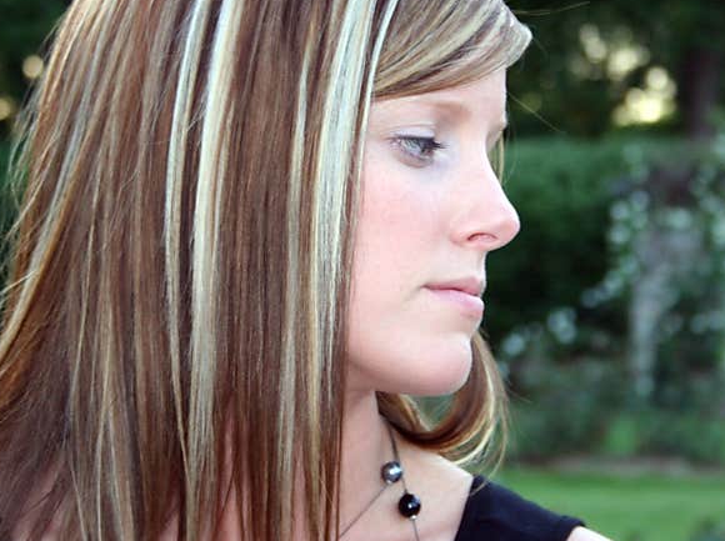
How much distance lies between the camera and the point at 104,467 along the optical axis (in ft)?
5.13

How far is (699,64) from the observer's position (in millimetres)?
22055

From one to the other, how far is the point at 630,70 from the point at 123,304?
28.0 meters

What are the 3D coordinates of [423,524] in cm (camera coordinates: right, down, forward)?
(8, 33, 172)

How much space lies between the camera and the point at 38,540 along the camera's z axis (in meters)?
1.57

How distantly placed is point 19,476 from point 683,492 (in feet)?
22.5

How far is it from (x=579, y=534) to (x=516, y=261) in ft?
38.0

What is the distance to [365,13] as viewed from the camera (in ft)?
4.86

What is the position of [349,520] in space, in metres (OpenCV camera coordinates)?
(-0.02, 0.32, 1.71)

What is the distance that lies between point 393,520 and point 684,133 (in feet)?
78.0

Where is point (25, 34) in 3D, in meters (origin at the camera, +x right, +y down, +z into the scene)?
(-4.10, -2.88, 16.30)

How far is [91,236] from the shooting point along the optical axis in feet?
5.20

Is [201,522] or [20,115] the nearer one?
[201,522]

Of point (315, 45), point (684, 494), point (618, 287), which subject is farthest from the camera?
point (618, 287)

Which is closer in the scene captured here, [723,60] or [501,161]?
[501,161]

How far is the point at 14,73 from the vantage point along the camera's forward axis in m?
18.0

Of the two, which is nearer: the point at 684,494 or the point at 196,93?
the point at 196,93

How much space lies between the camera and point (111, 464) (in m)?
1.56

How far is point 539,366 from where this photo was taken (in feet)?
33.2

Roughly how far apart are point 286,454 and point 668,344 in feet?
32.2

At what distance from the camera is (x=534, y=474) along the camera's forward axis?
8.74 metres

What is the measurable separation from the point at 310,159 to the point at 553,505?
6.00m

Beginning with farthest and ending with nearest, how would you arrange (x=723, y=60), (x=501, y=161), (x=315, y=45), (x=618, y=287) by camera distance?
(x=723, y=60), (x=618, y=287), (x=501, y=161), (x=315, y=45)
